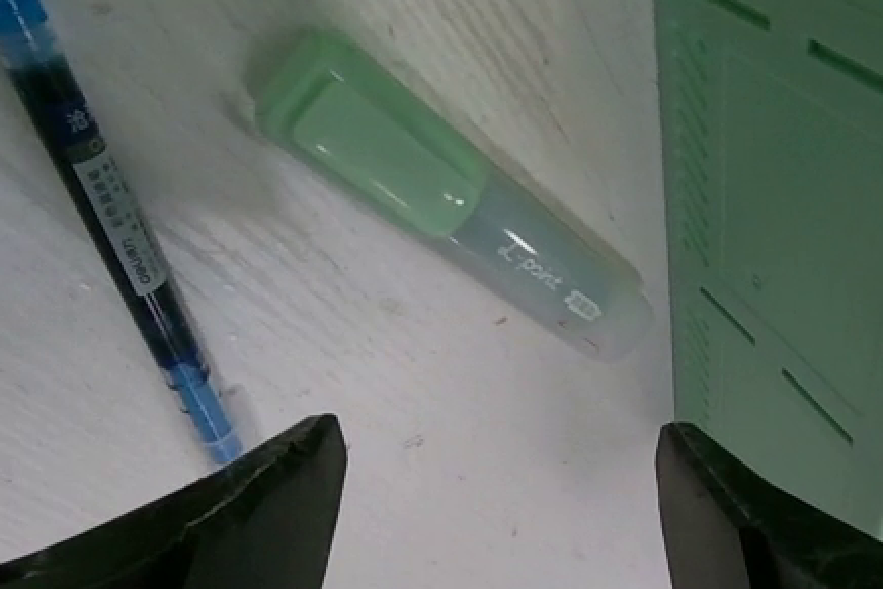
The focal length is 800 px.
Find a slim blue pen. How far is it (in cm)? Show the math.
Pixel: (104, 223)
Edge pixels: (89, 233), (140, 209)
Size in the image = √((140 - 89)² + (233 - 209)²) = 56 px
Actual size ≈ 1.0 cm
Distance = focal length · actual size / size in the image = 800 · 1.0 / 56 = 14.3 cm
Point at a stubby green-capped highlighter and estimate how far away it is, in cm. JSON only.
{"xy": [448, 191], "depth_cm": 16.3}
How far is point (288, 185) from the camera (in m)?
0.17
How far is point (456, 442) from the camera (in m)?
0.24
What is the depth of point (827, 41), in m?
0.13
